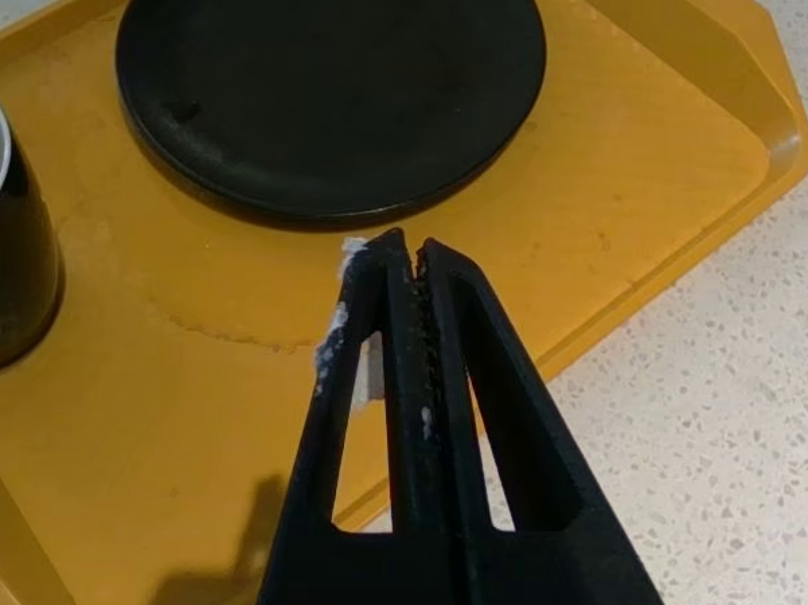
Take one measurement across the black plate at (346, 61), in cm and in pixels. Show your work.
True span ≈ 20.0 cm
Edge pixels: (116, 61), (543, 61)
Span in the image = 543 − 116 = 427 px
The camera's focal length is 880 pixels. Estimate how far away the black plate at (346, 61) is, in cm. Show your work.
Depth = focal length × true span / span in the image = 880 × 20.0 / 427 = 41.2 cm
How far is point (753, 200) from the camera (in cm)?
37.7
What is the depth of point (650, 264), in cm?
37.3
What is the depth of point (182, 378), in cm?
34.9
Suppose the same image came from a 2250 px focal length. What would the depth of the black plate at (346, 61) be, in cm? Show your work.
Depth = focal length × true span / span in the image = 2250 × 20.0 / 427 = 105.4 cm
